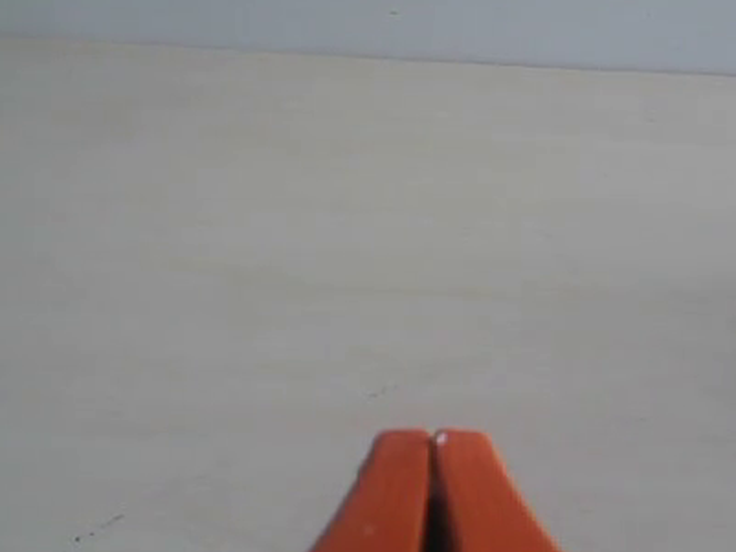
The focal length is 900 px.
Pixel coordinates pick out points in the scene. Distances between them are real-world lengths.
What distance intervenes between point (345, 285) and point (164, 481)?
137 millimetres

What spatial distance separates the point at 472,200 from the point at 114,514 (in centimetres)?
26.0

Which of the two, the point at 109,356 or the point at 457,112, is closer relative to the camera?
the point at 109,356

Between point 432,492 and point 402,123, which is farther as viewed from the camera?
point 402,123

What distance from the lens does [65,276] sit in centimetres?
44.3

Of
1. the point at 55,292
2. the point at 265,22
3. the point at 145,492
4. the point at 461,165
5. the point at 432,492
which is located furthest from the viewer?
the point at 265,22

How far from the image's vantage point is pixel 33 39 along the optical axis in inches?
26.51

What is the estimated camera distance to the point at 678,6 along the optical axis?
63.8 cm

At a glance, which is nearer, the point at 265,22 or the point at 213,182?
the point at 213,182

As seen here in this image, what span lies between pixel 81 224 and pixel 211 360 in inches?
5.19

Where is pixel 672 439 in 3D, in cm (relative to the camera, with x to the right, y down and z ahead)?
(12.2, 6.5, 35.7)

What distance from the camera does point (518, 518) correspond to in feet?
0.306

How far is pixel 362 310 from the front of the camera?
423mm

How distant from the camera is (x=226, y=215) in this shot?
1.600 feet

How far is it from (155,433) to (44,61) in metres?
0.379

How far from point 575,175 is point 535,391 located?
0.190 m

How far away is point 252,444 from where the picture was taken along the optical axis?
355mm

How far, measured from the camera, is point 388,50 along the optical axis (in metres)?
0.673

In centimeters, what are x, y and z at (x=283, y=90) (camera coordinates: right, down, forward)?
(-5.7, -12.6, 61.5)

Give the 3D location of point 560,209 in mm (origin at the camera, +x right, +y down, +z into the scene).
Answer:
(107, -37, 494)

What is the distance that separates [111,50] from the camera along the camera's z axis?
66.0 cm

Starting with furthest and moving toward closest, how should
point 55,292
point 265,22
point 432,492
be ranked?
1. point 265,22
2. point 55,292
3. point 432,492

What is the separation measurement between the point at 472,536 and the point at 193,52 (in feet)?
2.033
